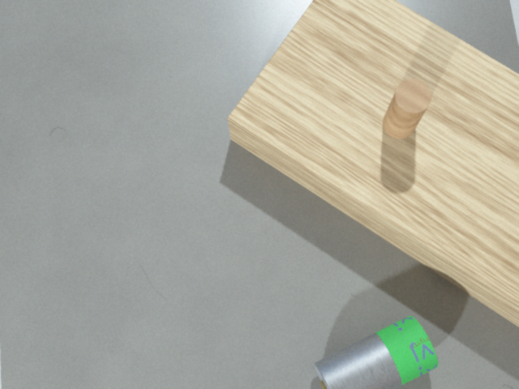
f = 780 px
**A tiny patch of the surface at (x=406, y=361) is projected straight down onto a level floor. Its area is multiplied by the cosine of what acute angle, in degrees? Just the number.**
18

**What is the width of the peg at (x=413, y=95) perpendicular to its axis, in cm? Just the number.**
1.5

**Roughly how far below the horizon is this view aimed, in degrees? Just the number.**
76

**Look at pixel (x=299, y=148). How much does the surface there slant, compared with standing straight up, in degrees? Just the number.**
90

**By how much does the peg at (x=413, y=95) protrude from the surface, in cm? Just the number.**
3.5

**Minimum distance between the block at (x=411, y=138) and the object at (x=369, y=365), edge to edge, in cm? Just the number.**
2.7

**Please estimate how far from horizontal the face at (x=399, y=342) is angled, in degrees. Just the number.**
21

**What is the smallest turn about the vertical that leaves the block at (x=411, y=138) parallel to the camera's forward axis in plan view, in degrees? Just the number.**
54

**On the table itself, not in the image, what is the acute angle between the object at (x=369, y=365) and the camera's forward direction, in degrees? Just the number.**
66

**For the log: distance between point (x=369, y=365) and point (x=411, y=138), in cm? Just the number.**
10.4

